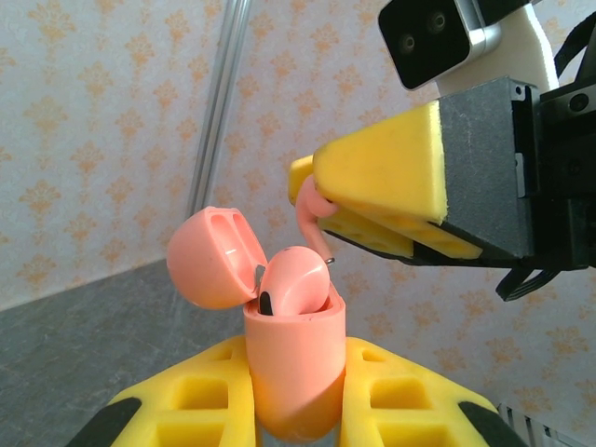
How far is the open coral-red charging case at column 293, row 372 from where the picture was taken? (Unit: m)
0.067 m
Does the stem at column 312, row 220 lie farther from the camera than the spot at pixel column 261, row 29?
no
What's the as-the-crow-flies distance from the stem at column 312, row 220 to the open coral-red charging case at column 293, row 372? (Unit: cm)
6.9 cm
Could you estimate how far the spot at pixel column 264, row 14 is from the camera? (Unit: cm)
73.2 cm
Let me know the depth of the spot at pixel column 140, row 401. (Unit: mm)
61 mm
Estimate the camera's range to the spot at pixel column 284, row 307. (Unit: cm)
7.0 cm
